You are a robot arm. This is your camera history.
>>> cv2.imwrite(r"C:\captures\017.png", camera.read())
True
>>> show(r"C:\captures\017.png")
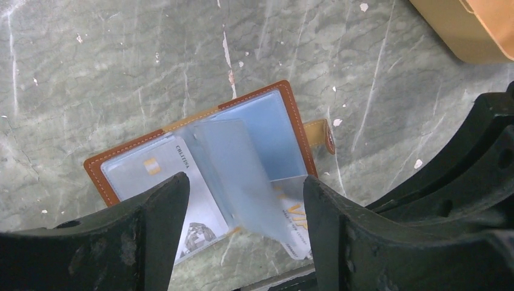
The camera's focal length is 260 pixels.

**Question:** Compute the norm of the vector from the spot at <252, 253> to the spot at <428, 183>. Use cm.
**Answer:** about 15.9 cm

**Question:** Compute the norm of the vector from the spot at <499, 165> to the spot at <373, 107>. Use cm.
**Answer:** about 14.3 cm

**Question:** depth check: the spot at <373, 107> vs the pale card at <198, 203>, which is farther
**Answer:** the spot at <373, 107>

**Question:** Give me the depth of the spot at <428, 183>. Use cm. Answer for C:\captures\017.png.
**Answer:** about 13.3 cm

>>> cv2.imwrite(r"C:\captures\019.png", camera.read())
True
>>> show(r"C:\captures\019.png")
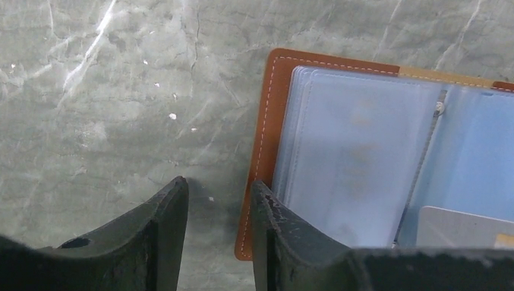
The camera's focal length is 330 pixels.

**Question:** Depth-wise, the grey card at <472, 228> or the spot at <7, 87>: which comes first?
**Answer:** the grey card at <472, 228>

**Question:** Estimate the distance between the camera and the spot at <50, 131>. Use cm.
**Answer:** about 14.3 cm

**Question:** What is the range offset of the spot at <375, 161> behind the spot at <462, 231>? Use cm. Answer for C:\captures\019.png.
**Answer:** about 3.1 cm

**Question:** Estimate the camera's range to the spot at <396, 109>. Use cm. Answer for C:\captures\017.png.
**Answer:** about 24.1 cm

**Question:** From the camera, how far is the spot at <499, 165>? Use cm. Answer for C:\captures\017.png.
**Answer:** about 9.7 cm

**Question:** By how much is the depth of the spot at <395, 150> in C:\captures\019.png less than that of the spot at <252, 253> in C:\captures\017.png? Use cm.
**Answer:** 8.9 cm

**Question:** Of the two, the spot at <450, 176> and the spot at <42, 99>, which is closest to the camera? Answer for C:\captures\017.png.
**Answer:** the spot at <450, 176>

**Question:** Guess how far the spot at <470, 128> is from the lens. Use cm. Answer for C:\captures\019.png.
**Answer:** about 14.9 cm

